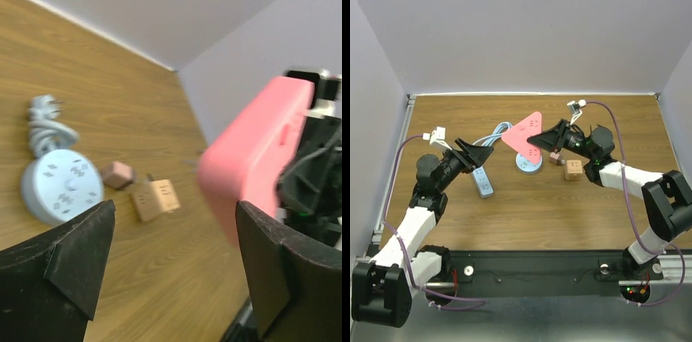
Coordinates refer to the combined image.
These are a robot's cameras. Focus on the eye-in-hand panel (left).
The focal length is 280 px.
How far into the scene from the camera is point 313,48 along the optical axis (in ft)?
2.49

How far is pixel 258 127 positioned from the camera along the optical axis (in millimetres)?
165

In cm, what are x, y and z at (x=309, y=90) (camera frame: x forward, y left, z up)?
(20.3, -10.4, 6.0)

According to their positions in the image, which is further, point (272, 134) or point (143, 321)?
point (143, 321)

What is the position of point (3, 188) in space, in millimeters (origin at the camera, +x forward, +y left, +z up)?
(330, 194, -20)

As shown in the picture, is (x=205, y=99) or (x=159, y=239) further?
(x=205, y=99)

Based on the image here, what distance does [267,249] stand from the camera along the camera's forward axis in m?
0.10

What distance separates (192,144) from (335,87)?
529mm

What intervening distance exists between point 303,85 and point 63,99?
0.39m

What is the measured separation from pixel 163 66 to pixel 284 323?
35.48 inches

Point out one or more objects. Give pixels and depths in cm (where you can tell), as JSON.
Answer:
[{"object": "tan plug", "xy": [155, 200], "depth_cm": 47.0}, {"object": "pink block", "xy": [258, 157], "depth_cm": 15.2}, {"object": "coiled cable", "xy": [45, 121]}]

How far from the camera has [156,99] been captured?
2.453 ft

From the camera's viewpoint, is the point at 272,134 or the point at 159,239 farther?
the point at 159,239

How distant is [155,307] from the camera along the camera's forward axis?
0.43 m

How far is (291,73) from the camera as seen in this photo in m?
0.30

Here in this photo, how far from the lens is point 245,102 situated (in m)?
0.87

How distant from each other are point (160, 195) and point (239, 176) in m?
0.33

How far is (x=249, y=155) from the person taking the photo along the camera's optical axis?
5.90 inches
